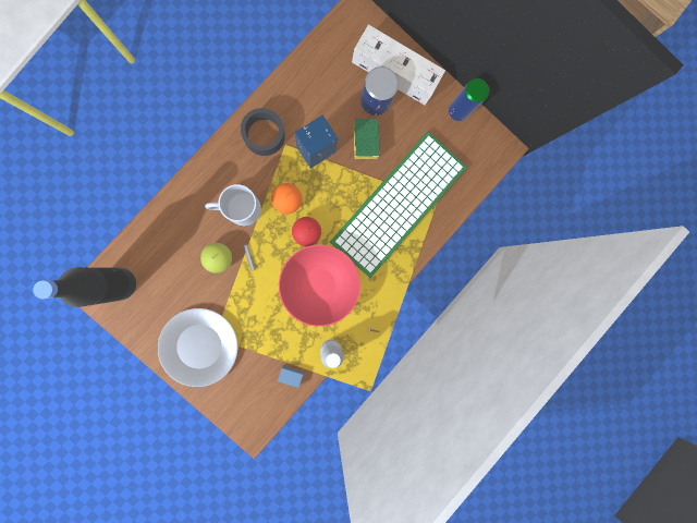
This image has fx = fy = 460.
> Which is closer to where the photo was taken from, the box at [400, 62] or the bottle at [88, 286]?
the bottle
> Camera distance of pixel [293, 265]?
1054 millimeters
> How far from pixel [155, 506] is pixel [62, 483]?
369 millimeters
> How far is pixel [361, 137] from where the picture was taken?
1070 millimeters
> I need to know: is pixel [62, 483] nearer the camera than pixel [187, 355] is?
no
